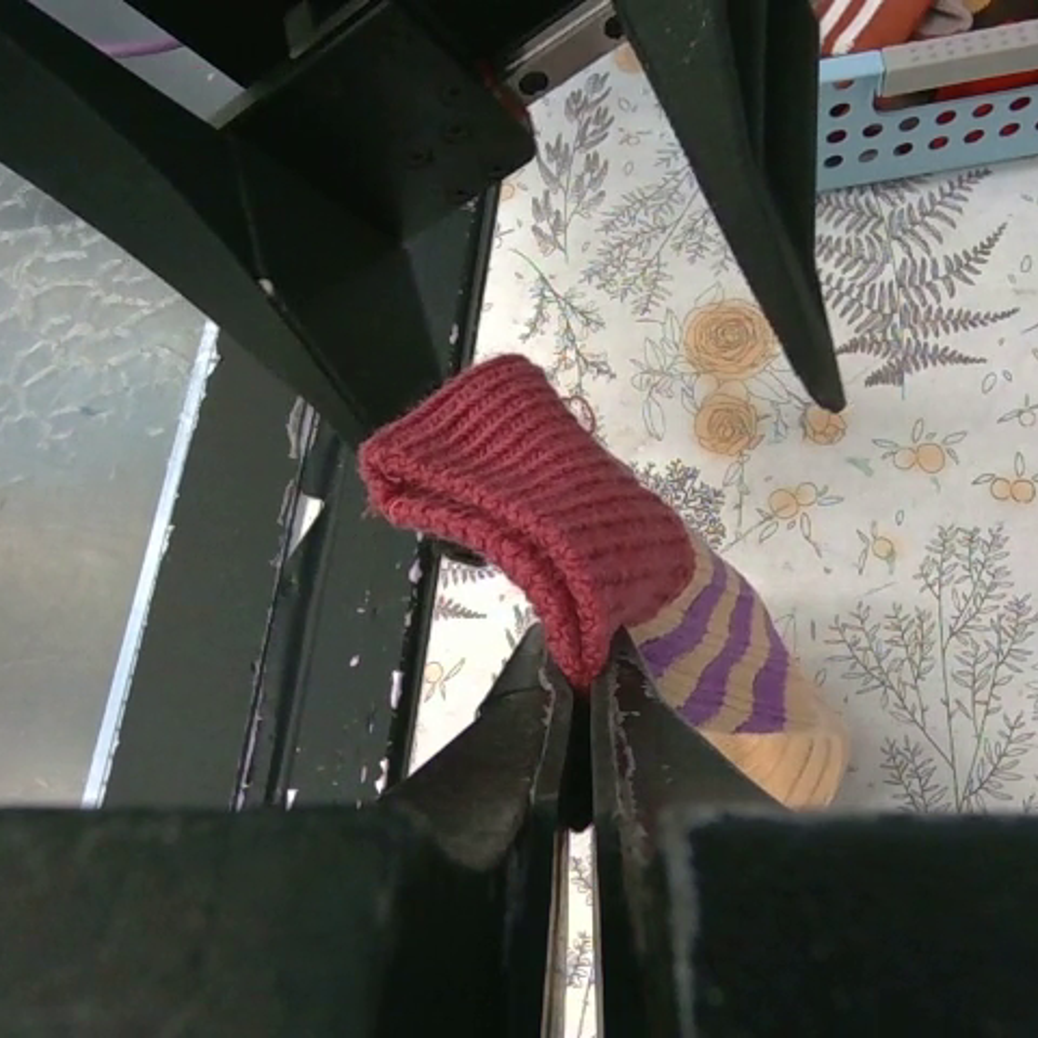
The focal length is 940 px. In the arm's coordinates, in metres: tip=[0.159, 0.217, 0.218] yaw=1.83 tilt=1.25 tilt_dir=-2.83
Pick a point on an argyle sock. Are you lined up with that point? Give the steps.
Argyle sock: pixel (494, 476)
Spot straight below the gripper: (583, 644)
Offset right in the picture ≈ -0.006 m
Offset up in the picture ≈ 0.014 m
Picture right, in the arm's axes = (cos(yaw), sin(yaw)) = (cos(1.83), sin(1.83)) = (-0.256, 0.967)
Picture up, in the arm's axes = (-sin(yaw), cos(yaw)) = (-0.967, -0.256)
Move = offset right × picture right + offset up × picture up = -0.006 × (-0.256, 0.967) + 0.014 × (-0.967, -0.256) = (-0.012, -0.009) m
New position = tip + move = (0.159, 0.217) + (-0.012, -0.009) = (0.147, 0.208) m
Distance to move = √((-0.012)² + (-0.009)²) = 0.015 m
Lined up (within 0.02 m)? 0.015 < 0.02, so yes
